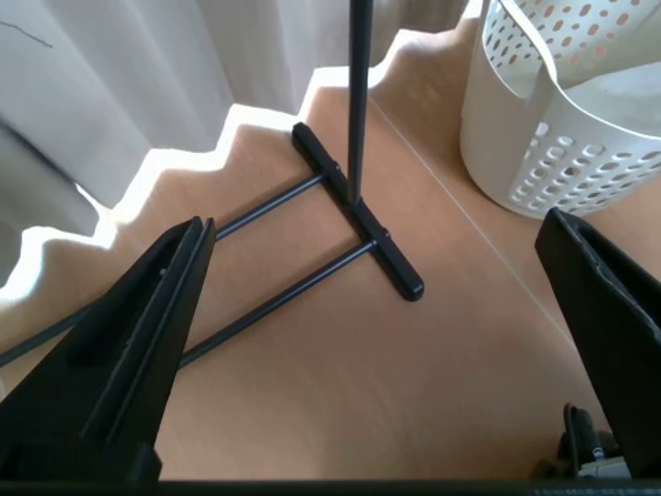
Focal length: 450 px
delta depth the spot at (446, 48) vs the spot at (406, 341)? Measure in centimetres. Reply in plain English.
It's 22.9 cm farther away.
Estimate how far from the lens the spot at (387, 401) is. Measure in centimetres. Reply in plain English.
Estimated at 71.9 cm.
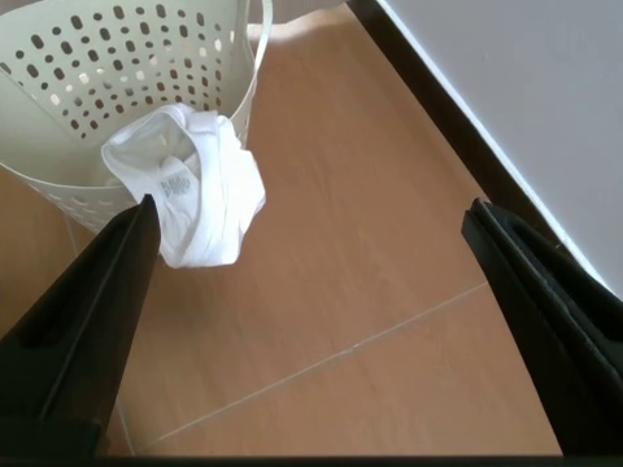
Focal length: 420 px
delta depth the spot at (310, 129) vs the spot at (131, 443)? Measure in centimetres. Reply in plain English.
It's 28.3 cm farther away.
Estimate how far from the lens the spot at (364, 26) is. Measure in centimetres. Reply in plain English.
Estimated at 107.4 cm.
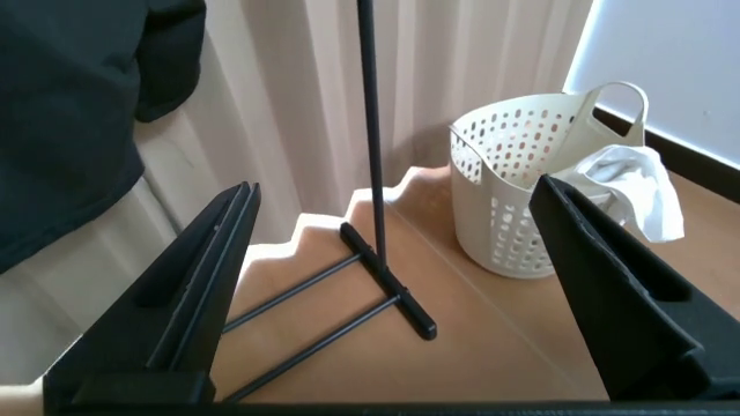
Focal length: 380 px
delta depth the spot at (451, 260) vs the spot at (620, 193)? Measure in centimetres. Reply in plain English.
It's 31.9 cm farther away.
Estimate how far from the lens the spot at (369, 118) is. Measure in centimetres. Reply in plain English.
Estimated at 64.6 cm.
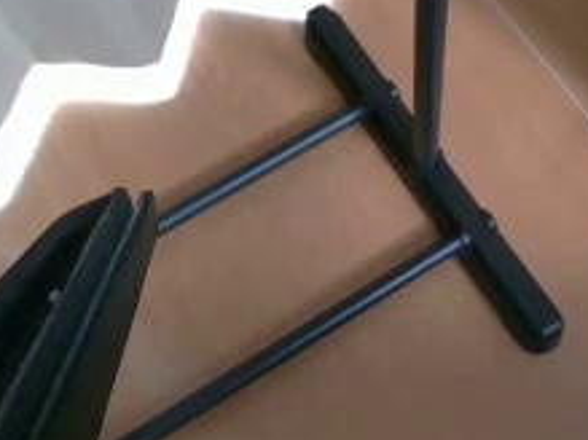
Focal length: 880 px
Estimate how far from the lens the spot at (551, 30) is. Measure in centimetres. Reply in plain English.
Estimated at 88.9 cm.
